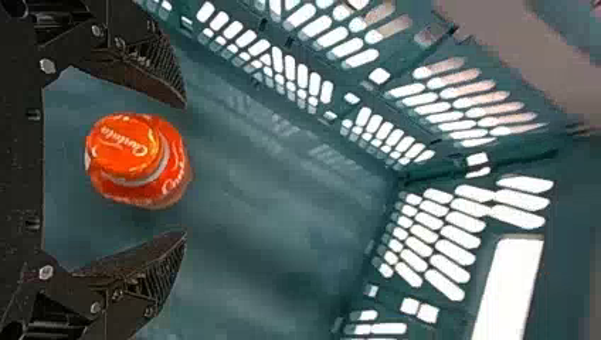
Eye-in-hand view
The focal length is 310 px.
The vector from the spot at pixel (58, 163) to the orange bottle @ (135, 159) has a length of 160 mm.
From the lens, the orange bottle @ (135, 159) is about 176 mm away.
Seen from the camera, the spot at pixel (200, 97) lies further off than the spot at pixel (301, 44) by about 79 mm.
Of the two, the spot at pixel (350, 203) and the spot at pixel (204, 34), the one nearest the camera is the spot at pixel (204, 34).
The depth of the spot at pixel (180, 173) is 222 mm.
